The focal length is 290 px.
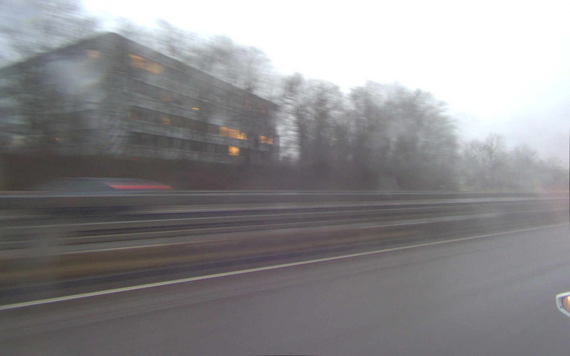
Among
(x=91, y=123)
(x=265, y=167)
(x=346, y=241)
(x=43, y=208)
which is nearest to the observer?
(x=43, y=208)

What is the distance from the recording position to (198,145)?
24993mm

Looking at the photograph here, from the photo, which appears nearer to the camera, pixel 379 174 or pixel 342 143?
pixel 342 143

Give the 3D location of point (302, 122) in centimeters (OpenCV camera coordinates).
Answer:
(156, -577, 3022)

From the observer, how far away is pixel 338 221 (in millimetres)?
7187

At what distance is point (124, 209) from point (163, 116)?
21261mm

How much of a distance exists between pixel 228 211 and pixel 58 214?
301cm

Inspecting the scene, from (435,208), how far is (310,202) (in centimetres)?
474

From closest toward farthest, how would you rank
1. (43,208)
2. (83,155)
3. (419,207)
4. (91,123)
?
(43,208) < (419,207) < (83,155) < (91,123)

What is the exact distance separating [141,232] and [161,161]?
2087 centimetres

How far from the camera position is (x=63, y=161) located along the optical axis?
22.9m

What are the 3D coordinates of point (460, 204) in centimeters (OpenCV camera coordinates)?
(594, 81, 999)

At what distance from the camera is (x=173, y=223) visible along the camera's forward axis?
17.4ft

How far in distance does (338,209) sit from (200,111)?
794 inches

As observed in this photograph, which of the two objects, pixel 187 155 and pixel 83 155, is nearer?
pixel 83 155

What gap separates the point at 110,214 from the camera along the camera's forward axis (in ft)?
17.5

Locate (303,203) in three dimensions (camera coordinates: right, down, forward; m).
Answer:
(0.39, 0.52, 6.96)

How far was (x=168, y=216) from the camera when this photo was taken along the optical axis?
5457mm

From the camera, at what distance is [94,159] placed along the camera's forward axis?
24150mm

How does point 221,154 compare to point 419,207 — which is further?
point 221,154

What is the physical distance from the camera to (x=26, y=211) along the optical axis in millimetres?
4616

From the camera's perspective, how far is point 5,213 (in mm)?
4458

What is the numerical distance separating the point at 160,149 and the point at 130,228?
1936 centimetres
